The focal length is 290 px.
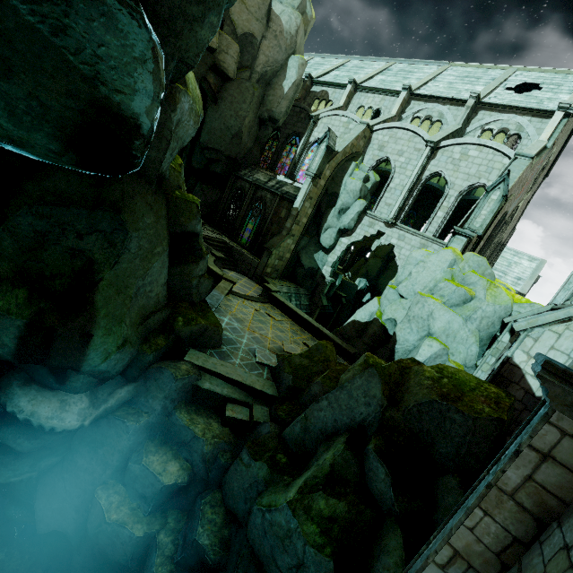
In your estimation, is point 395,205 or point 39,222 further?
point 395,205

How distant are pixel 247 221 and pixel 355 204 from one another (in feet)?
33.8

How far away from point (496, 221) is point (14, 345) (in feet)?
84.6

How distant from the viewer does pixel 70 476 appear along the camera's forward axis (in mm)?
8614

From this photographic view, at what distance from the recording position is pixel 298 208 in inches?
902

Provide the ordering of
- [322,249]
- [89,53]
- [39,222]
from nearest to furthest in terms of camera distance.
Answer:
[89,53] → [39,222] → [322,249]

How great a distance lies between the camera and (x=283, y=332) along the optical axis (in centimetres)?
1673

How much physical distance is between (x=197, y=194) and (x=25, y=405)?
983 inches

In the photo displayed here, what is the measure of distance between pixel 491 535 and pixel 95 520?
372 inches

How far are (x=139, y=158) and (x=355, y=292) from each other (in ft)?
110

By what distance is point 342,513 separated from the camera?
18.3ft

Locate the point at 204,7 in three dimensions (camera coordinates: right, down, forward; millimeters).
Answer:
(-1850, -6323, 6509)

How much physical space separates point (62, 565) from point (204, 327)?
837 cm

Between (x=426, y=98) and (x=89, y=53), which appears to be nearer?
(x=89, y=53)

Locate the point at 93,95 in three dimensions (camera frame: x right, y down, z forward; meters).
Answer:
(-3.24, -3.21, 4.83)

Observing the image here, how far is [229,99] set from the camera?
24763 mm

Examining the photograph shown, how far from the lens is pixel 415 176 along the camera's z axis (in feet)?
71.7

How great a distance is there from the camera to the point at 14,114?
4485 millimetres

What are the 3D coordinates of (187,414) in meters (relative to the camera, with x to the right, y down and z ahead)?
(-3.10, 4.03, 9.01)

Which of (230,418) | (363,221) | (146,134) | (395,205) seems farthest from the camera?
(363,221)

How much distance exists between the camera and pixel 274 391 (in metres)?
10.7

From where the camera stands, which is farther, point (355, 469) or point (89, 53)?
point (355, 469)

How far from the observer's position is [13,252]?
6.48m
